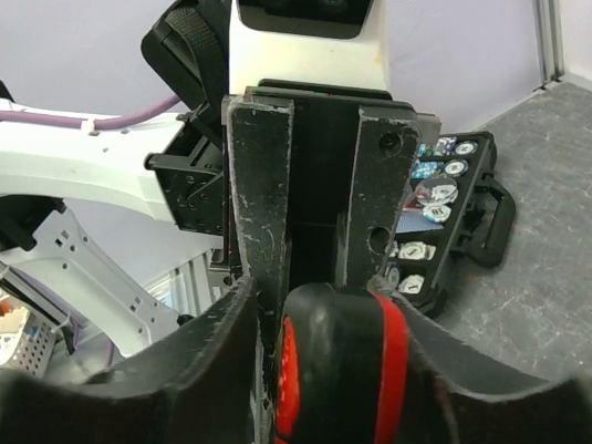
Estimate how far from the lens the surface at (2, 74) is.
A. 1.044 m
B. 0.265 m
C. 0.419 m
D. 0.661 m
D.
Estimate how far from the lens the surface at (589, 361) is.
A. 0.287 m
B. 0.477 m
B.
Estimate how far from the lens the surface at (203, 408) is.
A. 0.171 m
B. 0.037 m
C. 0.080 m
C.
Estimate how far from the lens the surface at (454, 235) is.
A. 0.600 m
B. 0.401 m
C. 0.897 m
A.
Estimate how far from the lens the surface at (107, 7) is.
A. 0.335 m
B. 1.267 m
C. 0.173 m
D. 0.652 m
D.
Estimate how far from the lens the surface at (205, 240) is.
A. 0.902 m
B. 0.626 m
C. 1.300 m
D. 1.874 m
A.
